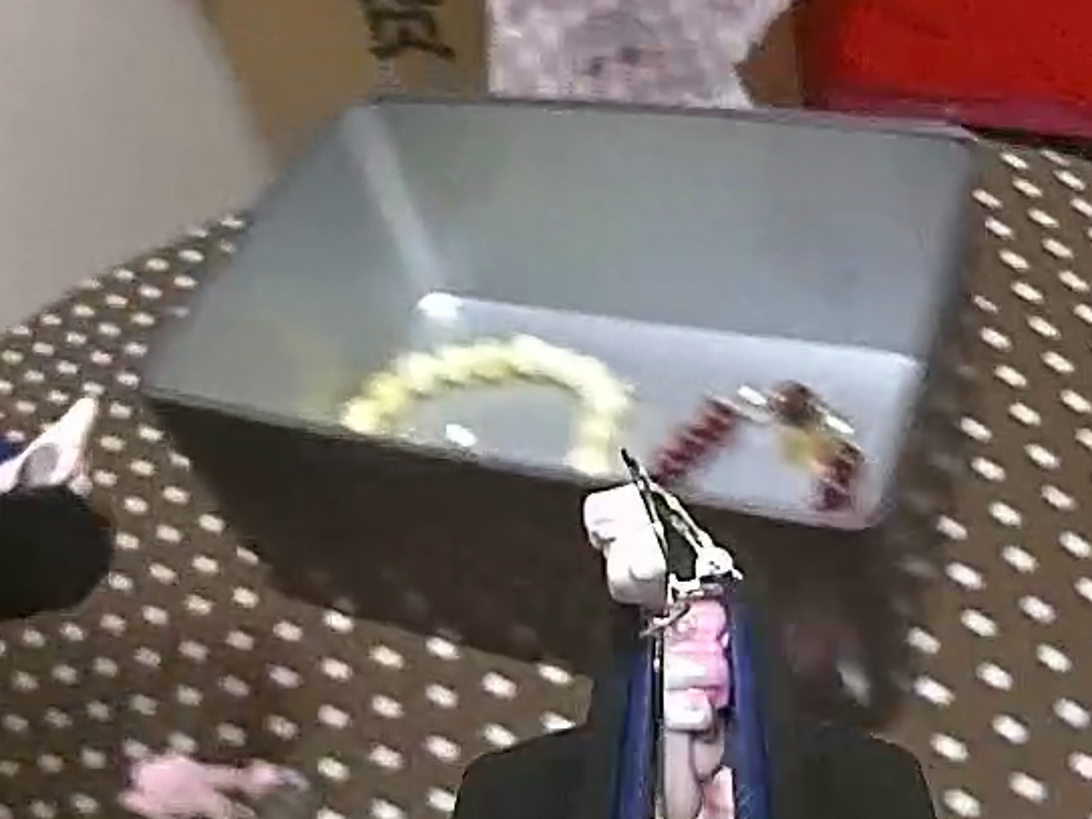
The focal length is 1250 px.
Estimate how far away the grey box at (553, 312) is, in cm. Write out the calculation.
Physical span ~ 11.5 cm
Opposite edges: (515, 651), (578, 103)
Span in the image = sqrt((578 - 515)**2 + (651 - 103)**2) = 552 px
Distance = focal length * physical span / span in the image = 1250 * 11.5 / 552 = 26.0 cm
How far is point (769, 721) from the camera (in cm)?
10.1
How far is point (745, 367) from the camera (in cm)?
29.3
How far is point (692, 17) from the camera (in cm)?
88.2
